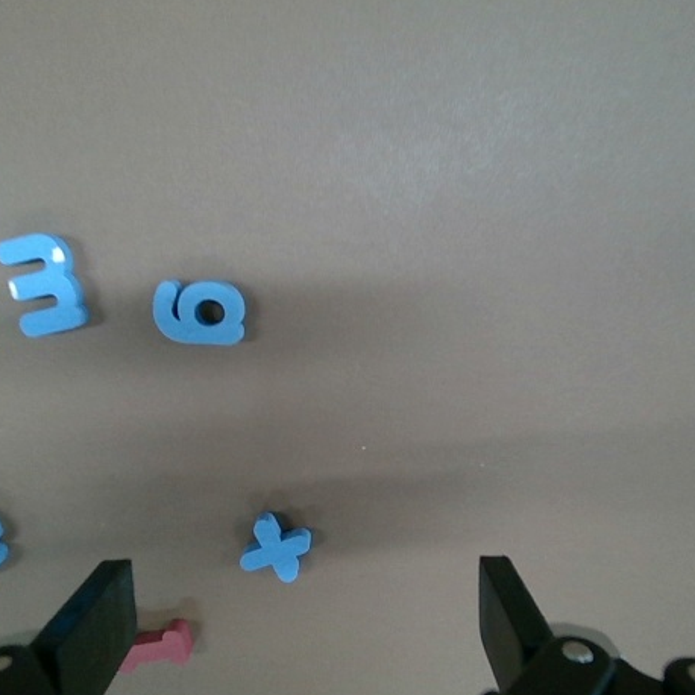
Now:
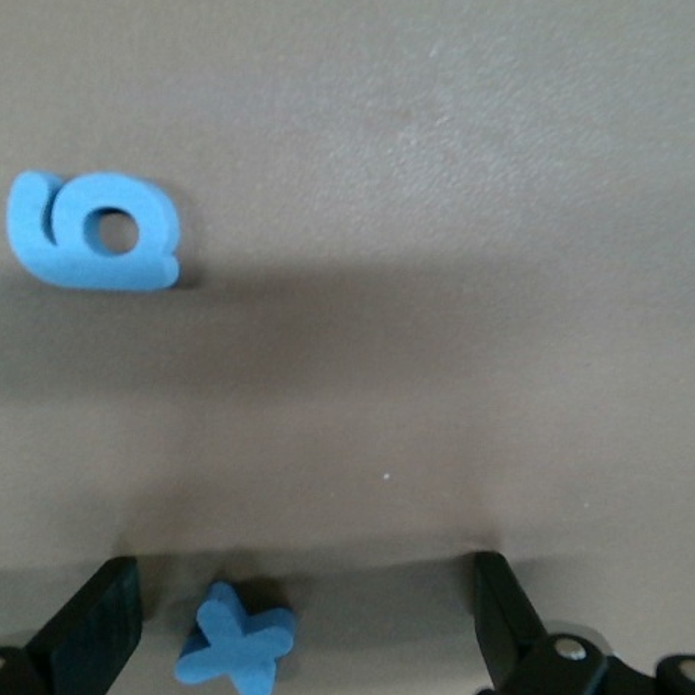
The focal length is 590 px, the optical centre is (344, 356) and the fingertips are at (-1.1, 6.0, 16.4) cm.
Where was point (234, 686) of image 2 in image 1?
[275, 572]
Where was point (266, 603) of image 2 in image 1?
[293, 524]
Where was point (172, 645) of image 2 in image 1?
[238, 548]
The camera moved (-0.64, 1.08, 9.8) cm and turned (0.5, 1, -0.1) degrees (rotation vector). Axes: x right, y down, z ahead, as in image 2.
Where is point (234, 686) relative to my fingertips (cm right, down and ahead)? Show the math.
Same point in image 1: (275, 572)
Lens distortion: small
Corrected for the turn = (275, 572) rotated by (-0.5, -1, 0.1) degrees = (264, 578)
Shift in y = 578 - 686 = -108 px
Pixels from centre = 578 - 356 = 222 px
Depth = (focal length * move down - pixels from centre * move ahead) / shift = (590 * 1.08 - 222 * 9.8) / (-108) = (637.2 - 2175.6) / (-108) = -1538.4 / (-108) = 14.2 cm
Right of the camera = (x - centre x) * depth / focal length = (234 - 344) * 14.2 / 590 = -2.6 cm
Down from the camera = (y - centre y) * depth / focal length = (686 - 356) * 14.2 / 590 = 7.9 cm
Offset = (right, down, depth) - fingertips = (-2.6, 7.9, 14.2) - (-1.1, 6.0, 16.4) = (-1.5, 1.9, -2.2) cm
Is that point where the fingertips would close? no
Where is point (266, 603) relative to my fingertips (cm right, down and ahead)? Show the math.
Same point in image 1: (293, 524)
Lens distortion: small
Corrected for the turn = (293, 524) rotated by (-0.5, -1, 0.1) degrees = (282, 530)
Shift in y = 530 - 603 = -73 px
Pixels from centre = 530 - 356 = 174 px
Depth = (focal length * move down - pixels from centre * move ahead) / shift = (590 * 1.08 - 174 * 9.8) / (-73) = (637.2 - 1705.2) / (-73) = -1068 / (-73) = 14.6 cm
Right of the camera = (x - centre x) * depth / focal length = (266 - 344) * 14.6 / 590 = -1.9 cm
Down from the camera = (y - centre y) * depth / focal length = (603 - 356) * 14.6 / 590 = 6.1 cm
Offset = (right, down, depth) - fingertips = (-1.9, 6.1, 14.6) - (-1.1, 6.0, 16.4) = (-0.8, 0.1, -1.8) cm
Is that point where the fingertips would close? yes
